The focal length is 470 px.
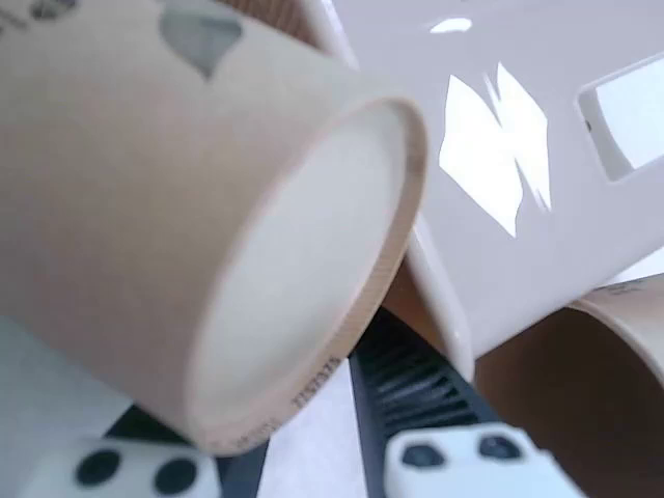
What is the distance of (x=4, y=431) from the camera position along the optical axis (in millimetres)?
123

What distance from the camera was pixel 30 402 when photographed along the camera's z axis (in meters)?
0.13

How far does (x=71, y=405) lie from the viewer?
0.13 m

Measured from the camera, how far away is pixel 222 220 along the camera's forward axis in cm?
5.6

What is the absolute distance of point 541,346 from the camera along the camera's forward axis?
17.9cm

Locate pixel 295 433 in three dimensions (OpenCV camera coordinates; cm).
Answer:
(-1.5, 5.8, 14.8)

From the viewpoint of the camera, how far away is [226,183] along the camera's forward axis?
5.7 centimetres

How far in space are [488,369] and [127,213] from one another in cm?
14.8

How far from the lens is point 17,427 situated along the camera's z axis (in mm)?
124

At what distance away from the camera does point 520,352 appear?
0.580 ft

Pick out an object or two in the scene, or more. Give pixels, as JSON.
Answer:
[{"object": "basket", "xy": [519, 208]}]

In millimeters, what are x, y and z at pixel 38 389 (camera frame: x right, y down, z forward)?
(-83, 38, 128)
